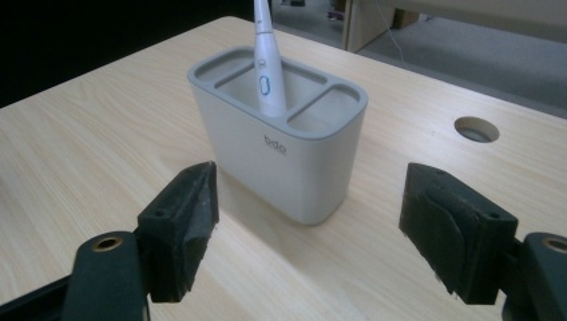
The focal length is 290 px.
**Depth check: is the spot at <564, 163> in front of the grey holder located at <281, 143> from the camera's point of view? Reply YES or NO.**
NO

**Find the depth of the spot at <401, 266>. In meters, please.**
0.240 meters

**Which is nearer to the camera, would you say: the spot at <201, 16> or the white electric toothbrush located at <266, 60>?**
the white electric toothbrush located at <266, 60>

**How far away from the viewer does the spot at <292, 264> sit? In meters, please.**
0.245 meters

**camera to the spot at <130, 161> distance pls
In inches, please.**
13.4 inches

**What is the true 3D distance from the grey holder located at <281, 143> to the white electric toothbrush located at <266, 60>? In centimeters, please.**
8.4 centimeters

